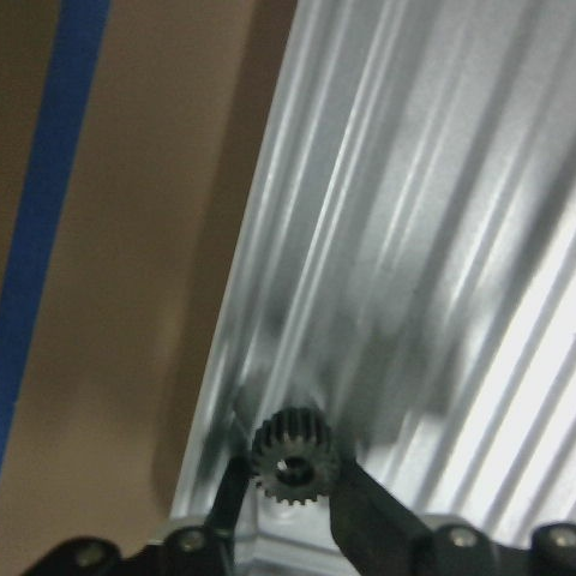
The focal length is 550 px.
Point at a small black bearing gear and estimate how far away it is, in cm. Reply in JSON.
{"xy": [295, 461], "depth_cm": 14.5}
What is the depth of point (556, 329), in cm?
13.0
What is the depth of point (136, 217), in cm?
12.9
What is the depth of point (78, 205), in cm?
12.9
